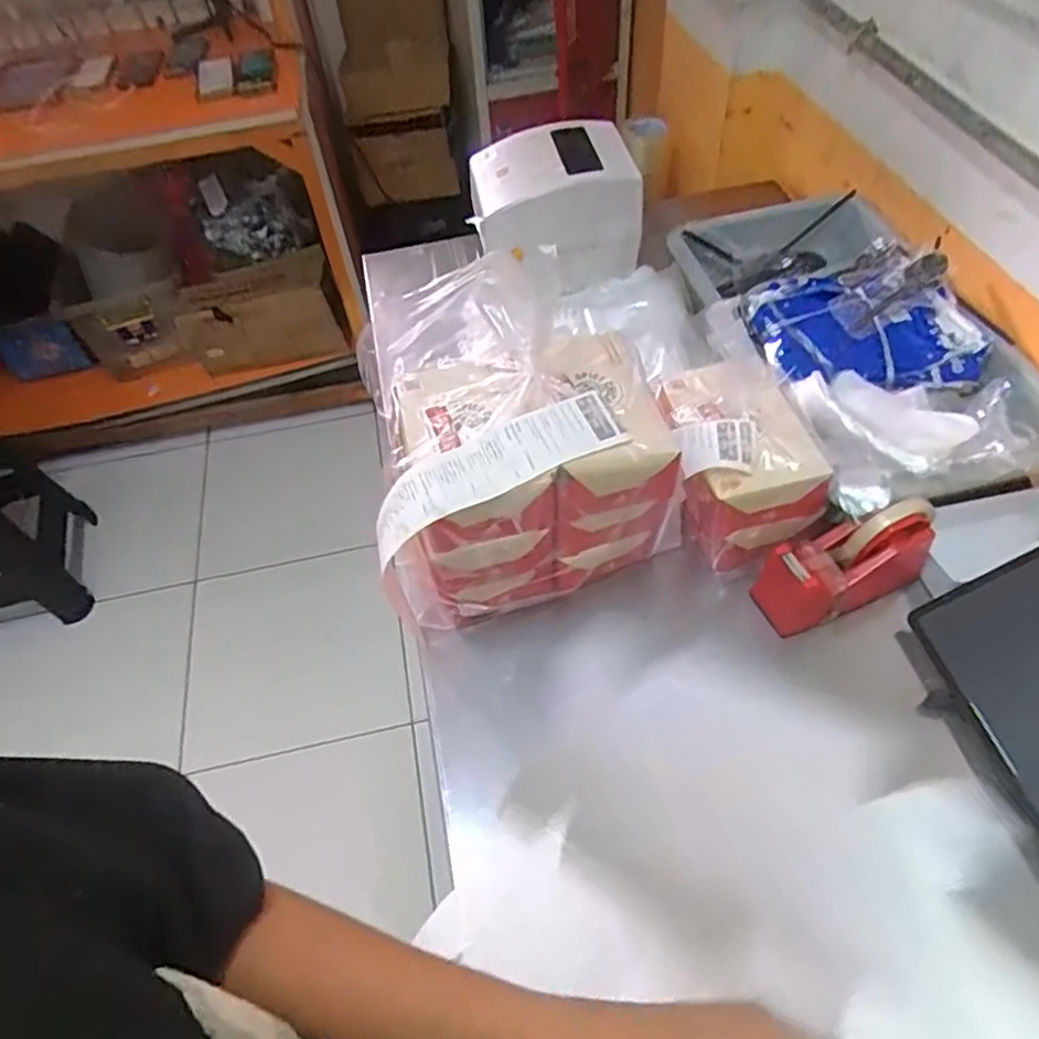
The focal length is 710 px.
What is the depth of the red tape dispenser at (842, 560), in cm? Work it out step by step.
Edge pixels: (749, 595), (934, 518)
Physical span: about 19.1 cm
Apparent span = sqrt((934 - 749)^2 + (595 - 518)^2) = 200 px
Depth = focal length * physical span / apparent span = 710 * 19.1 / 200 = 67.8 cm
